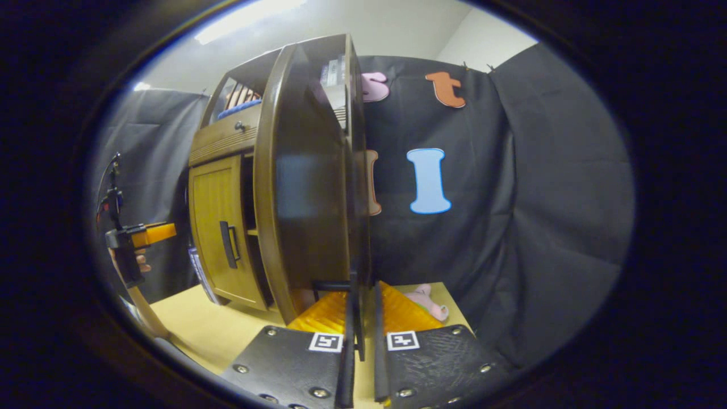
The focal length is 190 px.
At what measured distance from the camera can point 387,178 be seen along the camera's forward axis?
0.724 meters

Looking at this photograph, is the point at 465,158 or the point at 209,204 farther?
the point at 465,158

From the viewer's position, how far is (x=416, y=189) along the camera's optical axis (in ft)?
2.353

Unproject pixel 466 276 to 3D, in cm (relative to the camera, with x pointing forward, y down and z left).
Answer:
(73.2, 37.5, -50.6)

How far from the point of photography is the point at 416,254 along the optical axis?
29.18 inches

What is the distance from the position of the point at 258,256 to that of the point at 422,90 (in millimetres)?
1039

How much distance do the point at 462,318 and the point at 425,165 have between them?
2.225 feet

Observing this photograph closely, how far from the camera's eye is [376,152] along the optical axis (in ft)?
2.357

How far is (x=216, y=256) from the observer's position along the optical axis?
1.346ft

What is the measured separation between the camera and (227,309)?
45.2 centimetres

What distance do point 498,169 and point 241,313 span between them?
1286 mm

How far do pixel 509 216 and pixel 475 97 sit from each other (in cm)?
72.0

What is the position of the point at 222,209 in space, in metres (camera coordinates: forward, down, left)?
(0.391, 0.003, 0.389)

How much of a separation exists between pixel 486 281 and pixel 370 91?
4.032 feet

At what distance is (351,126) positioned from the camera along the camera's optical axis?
34.8cm

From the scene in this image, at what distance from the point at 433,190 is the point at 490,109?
62.2cm

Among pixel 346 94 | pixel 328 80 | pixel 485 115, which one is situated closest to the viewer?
pixel 346 94

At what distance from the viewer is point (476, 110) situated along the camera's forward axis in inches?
25.73

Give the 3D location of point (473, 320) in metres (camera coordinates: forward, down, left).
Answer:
(0.756, 0.777, -0.678)

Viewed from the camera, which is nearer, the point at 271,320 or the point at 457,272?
the point at 271,320

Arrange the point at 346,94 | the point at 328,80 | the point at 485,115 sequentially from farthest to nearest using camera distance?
the point at 485,115, the point at 328,80, the point at 346,94

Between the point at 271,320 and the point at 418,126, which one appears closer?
the point at 271,320

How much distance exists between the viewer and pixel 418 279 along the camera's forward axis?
75.4 cm
